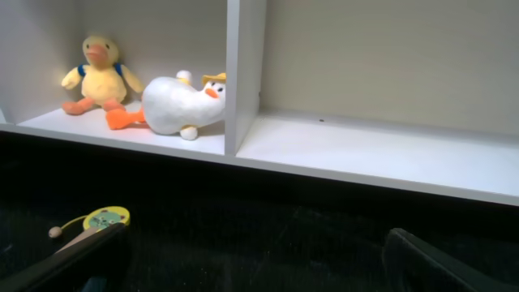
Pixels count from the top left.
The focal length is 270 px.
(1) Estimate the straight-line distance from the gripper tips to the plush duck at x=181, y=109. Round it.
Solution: About 27cm.
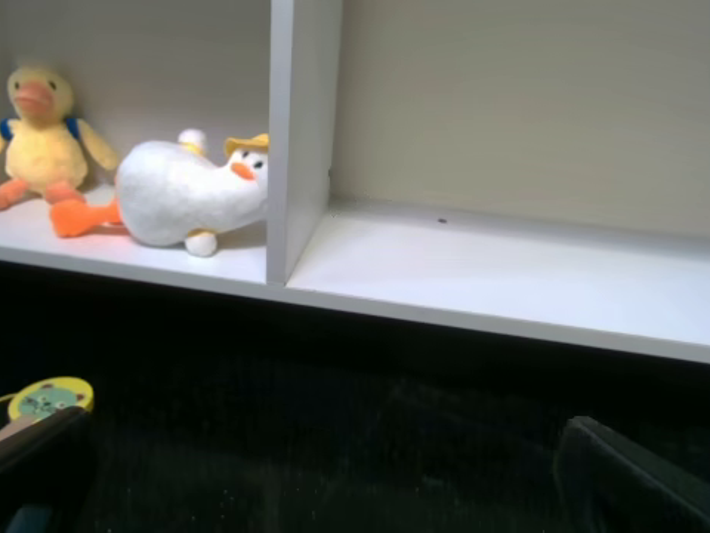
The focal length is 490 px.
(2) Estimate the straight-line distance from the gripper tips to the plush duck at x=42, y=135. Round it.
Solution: About 43cm.
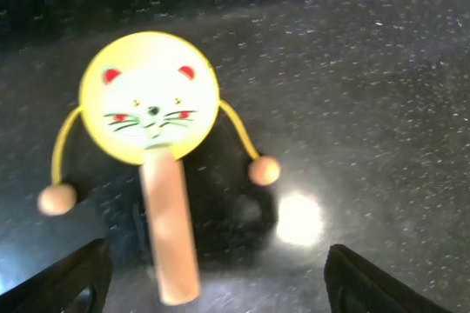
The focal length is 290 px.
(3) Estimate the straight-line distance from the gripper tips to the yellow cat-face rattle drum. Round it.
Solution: About 5cm.
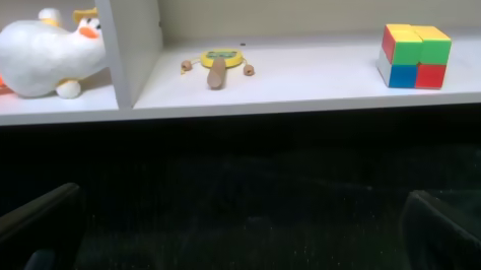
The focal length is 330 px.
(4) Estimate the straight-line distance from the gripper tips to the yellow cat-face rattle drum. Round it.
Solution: About 30cm.
